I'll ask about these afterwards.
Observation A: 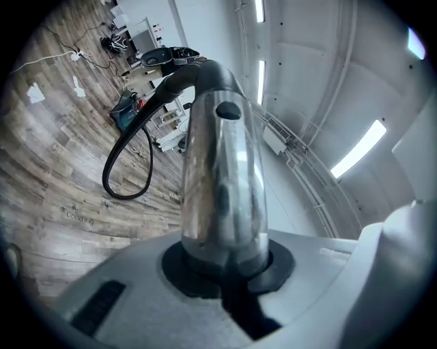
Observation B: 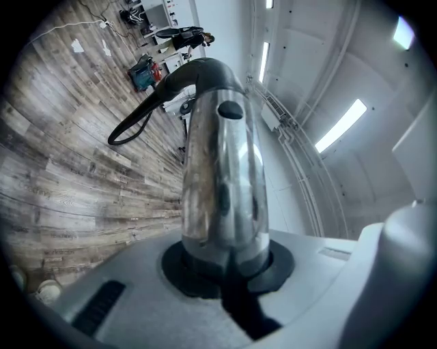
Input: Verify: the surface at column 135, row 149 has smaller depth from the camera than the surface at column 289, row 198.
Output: Yes
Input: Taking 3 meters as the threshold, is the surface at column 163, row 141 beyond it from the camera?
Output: No
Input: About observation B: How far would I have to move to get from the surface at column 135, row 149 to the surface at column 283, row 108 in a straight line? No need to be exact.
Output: Estimated: 3.5 meters.
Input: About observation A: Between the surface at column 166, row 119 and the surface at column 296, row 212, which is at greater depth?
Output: It would be the surface at column 166, row 119.
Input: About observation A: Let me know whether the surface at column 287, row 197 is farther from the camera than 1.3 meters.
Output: Yes
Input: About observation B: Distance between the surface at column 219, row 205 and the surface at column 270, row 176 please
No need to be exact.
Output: Roughly 3.0 meters.
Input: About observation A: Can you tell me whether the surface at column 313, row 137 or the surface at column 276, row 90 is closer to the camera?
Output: Pretty sure it's the surface at column 313, row 137.
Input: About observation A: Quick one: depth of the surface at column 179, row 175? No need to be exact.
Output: Looks like 2.6 meters.
